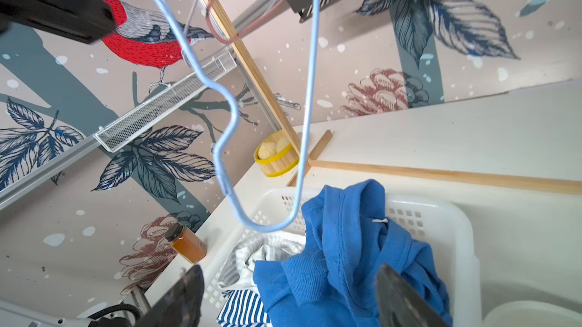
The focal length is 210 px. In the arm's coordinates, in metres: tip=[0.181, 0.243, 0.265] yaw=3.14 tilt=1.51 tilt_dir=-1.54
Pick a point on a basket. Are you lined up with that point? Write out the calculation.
Basket: at (445, 222)
Spot straight below the gripper: below the picture
Error right in the picture ≈ 0.113 m
Error up in the picture ≈ 0.119 m
Picture right, in the arm's axes = (cos(yaw), sin(yaw)) = (cos(3.14), sin(3.14)) = (-1.000, 0.002)
Picture up, in the arm's axes = (-sin(yaw), cos(yaw)) = (-0.002, -1.000)
Move = error right · picture right + error up · picture up = 0.113 · (-1.000, 0.002) + 0.119 · (-0.002, -1.000) = (-0.113, -0.119) m
Target = tip + move = (0.181, 0.243) + (-0.113, -0.119) = (0.068, 0.124) m
Length of the move = √((-0.113)² + (-0.119)²) = 0.164 m
Lined up (within 0.02 m)? 0.164 ≥ 0.02, so no
